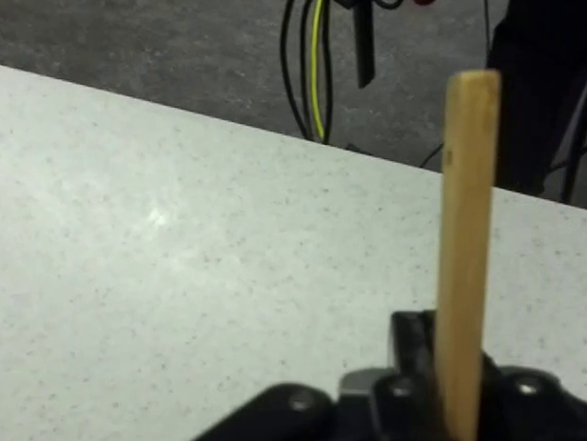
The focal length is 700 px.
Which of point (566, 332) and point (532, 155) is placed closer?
point (566, 332)

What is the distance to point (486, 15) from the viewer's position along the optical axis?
4.331ft

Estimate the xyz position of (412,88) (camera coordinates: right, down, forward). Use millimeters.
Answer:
(220, -243, 1312)

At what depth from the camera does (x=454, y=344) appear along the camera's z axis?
0.123 meters

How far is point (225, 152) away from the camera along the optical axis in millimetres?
337

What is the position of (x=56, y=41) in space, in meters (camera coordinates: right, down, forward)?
(-0.482, -0.363, 1.445)

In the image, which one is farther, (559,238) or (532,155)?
(532,155)

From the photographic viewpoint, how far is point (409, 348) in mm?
142

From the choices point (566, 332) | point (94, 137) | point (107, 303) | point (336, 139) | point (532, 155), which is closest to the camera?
point (566, 332)

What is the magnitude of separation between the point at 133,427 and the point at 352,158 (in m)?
0.155

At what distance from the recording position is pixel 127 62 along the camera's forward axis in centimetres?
140.2

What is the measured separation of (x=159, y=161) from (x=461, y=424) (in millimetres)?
245

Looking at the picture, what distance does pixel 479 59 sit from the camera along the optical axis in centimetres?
131.7

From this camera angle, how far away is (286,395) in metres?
0.118

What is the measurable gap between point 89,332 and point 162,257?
0.154 ft

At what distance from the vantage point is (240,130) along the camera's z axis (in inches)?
13.43

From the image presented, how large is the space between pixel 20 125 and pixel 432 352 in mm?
287

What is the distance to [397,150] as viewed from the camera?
1.263m

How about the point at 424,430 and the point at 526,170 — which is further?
the point at 526,170

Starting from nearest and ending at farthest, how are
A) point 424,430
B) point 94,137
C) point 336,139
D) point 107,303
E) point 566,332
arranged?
point 424,430, point 566,332, point 107,303, point 94,137, point 336,139

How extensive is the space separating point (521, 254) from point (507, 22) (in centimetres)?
36.9

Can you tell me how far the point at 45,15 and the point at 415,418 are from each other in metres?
1.531

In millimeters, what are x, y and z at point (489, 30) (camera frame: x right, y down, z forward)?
(367, -353, 1336)
